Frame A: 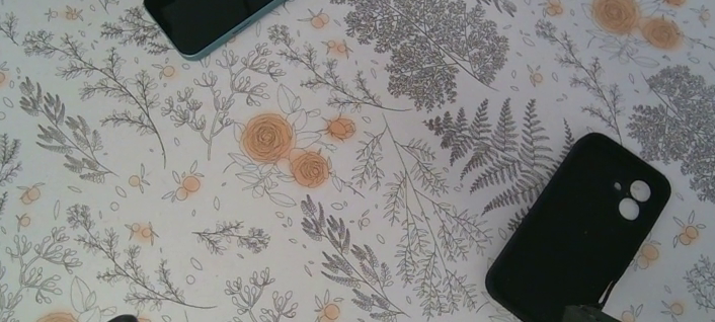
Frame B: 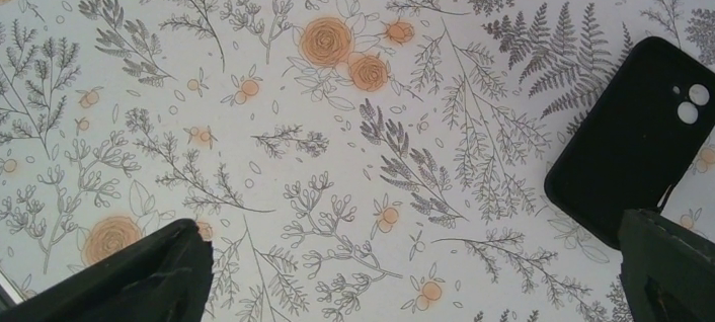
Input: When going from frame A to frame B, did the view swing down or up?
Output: Down
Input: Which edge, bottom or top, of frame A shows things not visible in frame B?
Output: Top
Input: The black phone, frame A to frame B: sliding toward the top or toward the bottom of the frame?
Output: Toward the top
